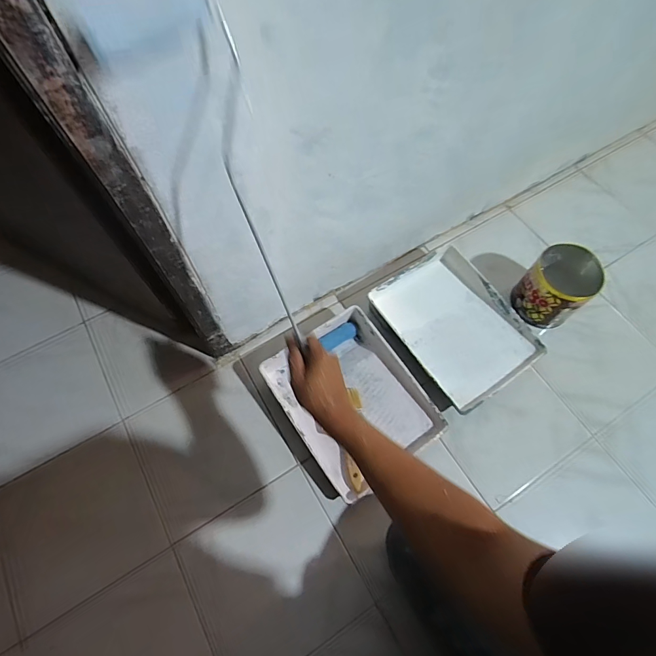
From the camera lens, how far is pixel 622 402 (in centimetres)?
104.6

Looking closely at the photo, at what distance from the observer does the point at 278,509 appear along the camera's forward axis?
2.810ft

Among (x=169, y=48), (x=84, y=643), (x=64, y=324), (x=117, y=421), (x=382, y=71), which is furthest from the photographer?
(x=64, y=324)

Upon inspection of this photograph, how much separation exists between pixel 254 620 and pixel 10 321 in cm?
101.5

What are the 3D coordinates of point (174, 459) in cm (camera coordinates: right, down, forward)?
(-35.7, 30.5, 90.6)

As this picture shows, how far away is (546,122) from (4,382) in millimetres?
1583

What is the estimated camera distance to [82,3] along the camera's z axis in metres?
0.34

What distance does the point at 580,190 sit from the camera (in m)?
1.32

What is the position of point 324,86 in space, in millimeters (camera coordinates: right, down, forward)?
(-5, -335, 542)

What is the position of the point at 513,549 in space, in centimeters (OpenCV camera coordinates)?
(19.7, 23.5, 41.3)

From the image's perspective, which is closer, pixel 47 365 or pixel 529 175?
pixel 47 365

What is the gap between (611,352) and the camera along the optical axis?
1.04m

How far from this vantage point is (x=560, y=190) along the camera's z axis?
4.421 feet

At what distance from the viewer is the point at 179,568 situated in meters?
0.81

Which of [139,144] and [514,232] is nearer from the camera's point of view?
[139,144]

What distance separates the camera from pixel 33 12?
326 millimetres

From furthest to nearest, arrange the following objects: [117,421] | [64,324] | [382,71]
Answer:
[64,324], [117,421], [382,71]

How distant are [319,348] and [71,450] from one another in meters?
0.73

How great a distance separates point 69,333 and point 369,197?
87.9 cm

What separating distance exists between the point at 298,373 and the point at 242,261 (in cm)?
27.8

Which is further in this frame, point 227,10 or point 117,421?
point 117,421

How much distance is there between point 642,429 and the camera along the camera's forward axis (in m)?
1.00

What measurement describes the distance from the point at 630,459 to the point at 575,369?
252mm
